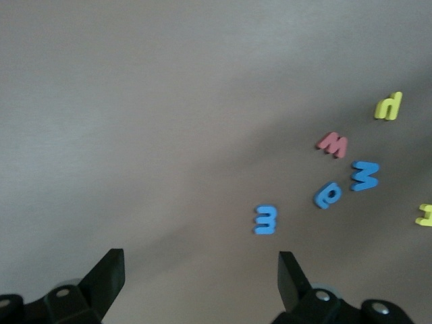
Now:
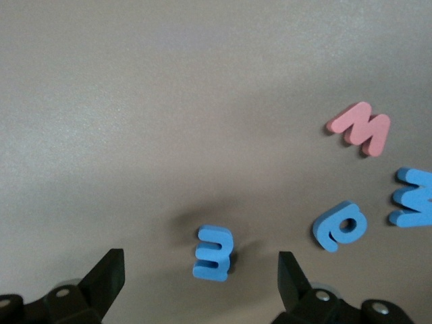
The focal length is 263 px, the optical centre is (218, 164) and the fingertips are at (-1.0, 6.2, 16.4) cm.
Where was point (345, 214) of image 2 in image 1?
[330, 188]
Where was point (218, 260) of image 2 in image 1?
[269, 222]
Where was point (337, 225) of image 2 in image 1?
[326, 194]
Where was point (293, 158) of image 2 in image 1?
[300, 163]
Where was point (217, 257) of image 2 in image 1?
[268, 221]
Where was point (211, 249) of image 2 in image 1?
[264, 217]
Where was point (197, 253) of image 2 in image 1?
[256, 220]
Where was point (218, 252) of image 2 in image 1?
[268, 218]
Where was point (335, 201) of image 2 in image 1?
[324, 182]
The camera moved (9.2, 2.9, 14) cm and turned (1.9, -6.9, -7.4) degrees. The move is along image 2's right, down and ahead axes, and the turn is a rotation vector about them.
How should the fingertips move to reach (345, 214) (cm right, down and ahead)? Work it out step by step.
Match in image 1: (330, 188)
Lens distortion: small, but there's too little parallax to triangulate reliably
Depth by eye ≈ 16.6 cm
Right of the camera ≈ 8.2 cm
Down from the camera ≈ 3.2 cm
From the fingertips = (right, down, depth) - fingertips = (8.2, 3.2, 16.6) - (-1.0, 6.2, 16.4) = (9.2, -3.0, 0.2) cm
Between the fingers? no
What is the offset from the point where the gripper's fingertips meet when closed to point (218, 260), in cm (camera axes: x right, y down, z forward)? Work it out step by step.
Match in image 1: (269, 222)
Lens distortion: small
Corrected for the turn = (269, 222) rotated by (-1.9, 6.9, 7.4) degrees = (294, 242)
Parallax in x = 294 - 218 = 76 px
Pixels from centre = 294 - 218 = 76 px
Depth = (focal length · move right - pixels from centre · move ahead) / parallax = (263 · 9.2 - 76 · 14) / 76 = (2419.6 - 1064) / 76 = 1355.6 / 76 = 17.8 cm
Right of the camera = (x - centre x) · depth / focal length = (218 - 218) · 17.8 / 263 = 0.0 cm
Down from the camera = (y - centre y) · depth / focal length = (260 - 164) · 17.8 / 263 = 6.5 cm
From the fingertips = (right, down, depth) - fingertips = (0.0, 6.5, 17.8) - (-1.0, 6.2, 16.4) = (1.0, 0.3, 1.4) cm
Between the fingers? maybe
